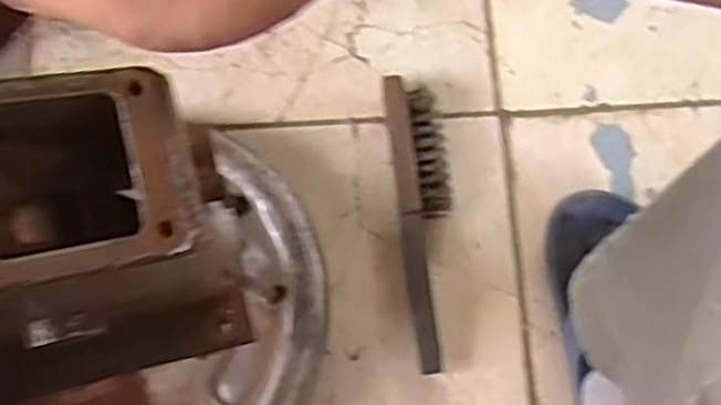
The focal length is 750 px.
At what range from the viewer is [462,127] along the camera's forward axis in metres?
0.62

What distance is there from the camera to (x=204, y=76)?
0.65m

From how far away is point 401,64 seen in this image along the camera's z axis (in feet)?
2.14

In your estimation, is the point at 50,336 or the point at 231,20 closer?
the point at 231,20

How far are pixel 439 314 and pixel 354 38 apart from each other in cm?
24.8

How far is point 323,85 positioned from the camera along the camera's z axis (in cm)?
64.6

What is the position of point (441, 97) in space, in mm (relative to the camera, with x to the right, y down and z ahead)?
(70, -90, 648)

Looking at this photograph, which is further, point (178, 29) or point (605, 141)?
point (605, 141)

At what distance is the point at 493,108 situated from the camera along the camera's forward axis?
0.64m

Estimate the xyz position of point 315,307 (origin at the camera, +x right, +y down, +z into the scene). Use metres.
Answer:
(-0.033, 0.078, 0.563)

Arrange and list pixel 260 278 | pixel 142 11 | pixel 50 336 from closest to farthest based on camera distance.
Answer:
1. pixel 142 11
2. pixel 50 336
3. pixel 260 278

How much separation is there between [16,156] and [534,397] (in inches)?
18.50

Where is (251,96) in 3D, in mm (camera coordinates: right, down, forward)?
(-93, -90, 642)

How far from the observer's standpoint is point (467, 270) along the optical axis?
0.60 metres

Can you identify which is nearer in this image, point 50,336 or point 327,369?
point 50,336

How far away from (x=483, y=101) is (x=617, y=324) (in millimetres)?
270

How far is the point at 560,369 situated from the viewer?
1.933 ft

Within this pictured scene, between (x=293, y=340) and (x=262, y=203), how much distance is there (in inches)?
4.27

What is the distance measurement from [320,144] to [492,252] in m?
0.17

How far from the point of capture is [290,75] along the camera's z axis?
0.65 meters

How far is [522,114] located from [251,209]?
0.24m

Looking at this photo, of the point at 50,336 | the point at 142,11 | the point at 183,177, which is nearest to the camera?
the point at 142,11

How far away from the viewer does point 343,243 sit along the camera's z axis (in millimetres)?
609
